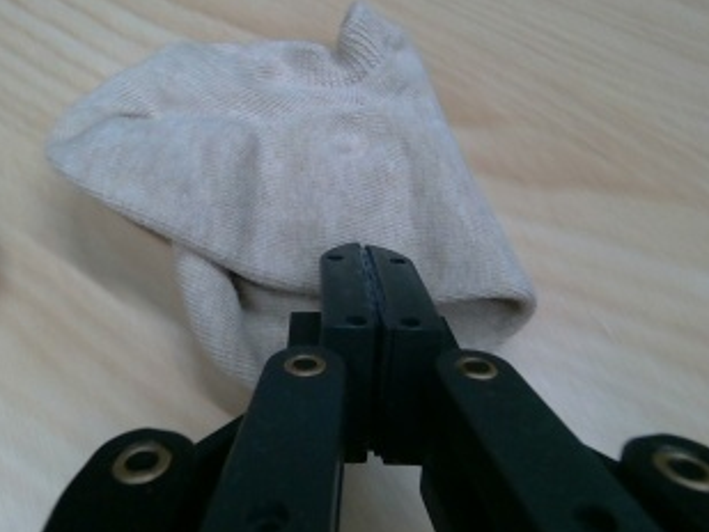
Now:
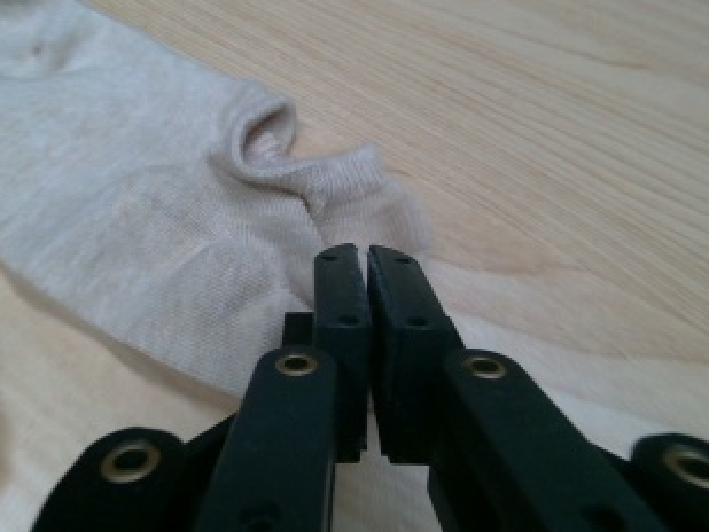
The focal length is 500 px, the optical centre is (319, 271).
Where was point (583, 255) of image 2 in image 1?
[523, 111]
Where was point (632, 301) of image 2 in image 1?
[564, 147]
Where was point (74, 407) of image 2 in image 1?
[67, 233]
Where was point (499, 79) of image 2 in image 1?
out of view
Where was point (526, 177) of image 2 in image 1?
[471, 50]
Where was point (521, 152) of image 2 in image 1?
[466, 30]
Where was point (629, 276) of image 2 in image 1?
[562, 128]
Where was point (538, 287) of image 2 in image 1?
[483, 136]
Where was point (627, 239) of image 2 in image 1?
[560, 99]
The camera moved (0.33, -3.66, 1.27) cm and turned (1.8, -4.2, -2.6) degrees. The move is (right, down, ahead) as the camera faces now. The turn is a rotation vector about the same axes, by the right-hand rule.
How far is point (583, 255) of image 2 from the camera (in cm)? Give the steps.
Match in image 1: (523, 111)
Lens distortion: small
With the camera's turn undone = (523, 111) rotated by (-1.8, 4.2, 2.6) degrees = (572, 133)
Shift in y = 133 - 255 = -122 px
Pixels from centre = 133 - 271 = -138 px
Depth = (focal length × move down - pixels from centre × move ahead) / shift = (500 × (-3.66) - (-138) × 1.27) / (-122) = (-1830 - (-175.26)) / (-122) = -1654.74 / (-122) = 13.6 cm
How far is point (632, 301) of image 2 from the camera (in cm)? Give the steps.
Match in image 1: (564, 147)
Lens distortion: small
With the camera's turn undone = (564, 147) rotated by (-1.8, 4.2, 2.6) degrees = (615, 171)
Shift in y = 171 - 301 = -130 px
Pixels from centre = 171 - 271 = -100 px
Depth = (focal length × move down - pixels from centre × move ahead) / shift = (500 × (-3.66) - (-100) × 1.27) / (-130) = (-1830 - (-127)) / (-130) = -1703 / (-130) = 13.1 cm
